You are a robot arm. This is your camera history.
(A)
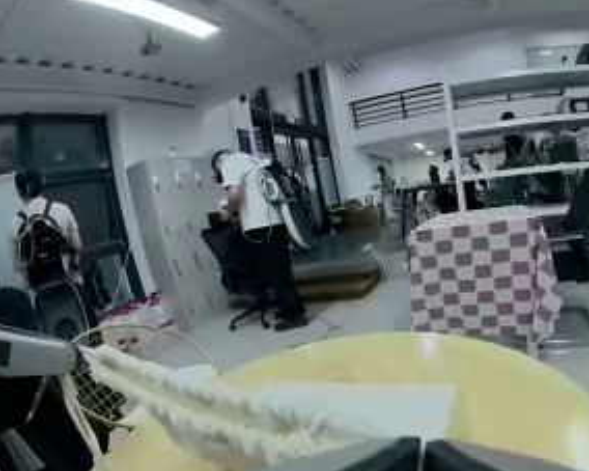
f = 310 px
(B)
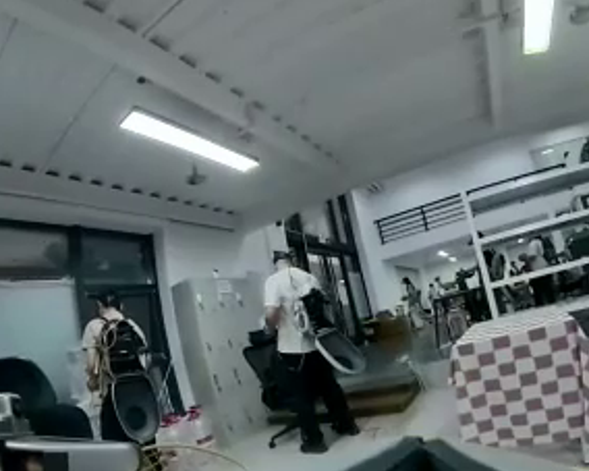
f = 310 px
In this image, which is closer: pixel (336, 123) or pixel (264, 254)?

pixel (336, 123)

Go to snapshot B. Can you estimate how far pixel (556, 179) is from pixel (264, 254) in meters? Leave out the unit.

4.35

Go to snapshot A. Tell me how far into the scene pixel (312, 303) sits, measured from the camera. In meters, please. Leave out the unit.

3.26

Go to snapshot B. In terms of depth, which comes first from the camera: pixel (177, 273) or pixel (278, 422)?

pixel (278, 422)

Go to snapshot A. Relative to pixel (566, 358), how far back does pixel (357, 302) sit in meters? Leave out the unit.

1.87

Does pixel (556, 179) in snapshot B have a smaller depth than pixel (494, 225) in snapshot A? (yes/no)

No

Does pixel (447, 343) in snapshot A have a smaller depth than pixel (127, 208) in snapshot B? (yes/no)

Yes

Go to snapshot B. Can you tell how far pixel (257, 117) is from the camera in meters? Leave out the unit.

2.83

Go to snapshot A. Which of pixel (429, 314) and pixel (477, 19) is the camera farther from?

pixel (477, 19)

